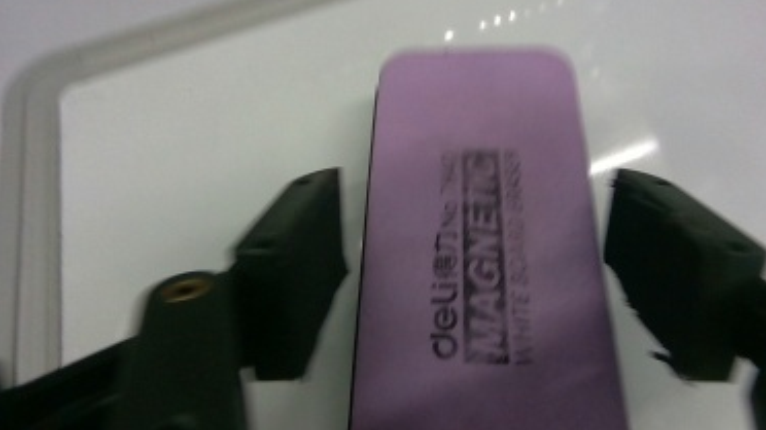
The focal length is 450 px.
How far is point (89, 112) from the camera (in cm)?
15.0
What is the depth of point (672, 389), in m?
0.11
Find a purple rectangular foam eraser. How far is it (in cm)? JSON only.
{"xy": [484, 344], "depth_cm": 7.6}
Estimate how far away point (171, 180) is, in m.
0.14
